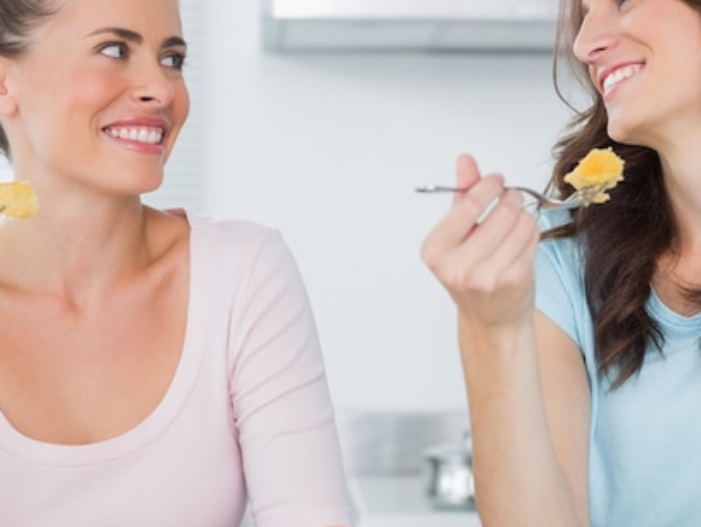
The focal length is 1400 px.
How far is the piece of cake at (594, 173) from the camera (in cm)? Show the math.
Edges: (564, 177), (623, 177)
Physical size ≈ 6.4 cm
Size in pixels = 623 - 564 = 59 px
Distance from the camera = focal length * physical size / size in pixels = 1400 * 6.4 / 59 = 151.9 cm
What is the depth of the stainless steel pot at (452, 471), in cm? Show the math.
Edges: (464, 432), (469, 509)
Physical size ≈ 17.8 cm
Size in pixels = sqrt((469 - 464)^2 + (509 - 432)^2) = 77 px
Distance from the camera = focal length * physical size / size in pixels = 1400 * 17.8 / 77 = 323.6 cm
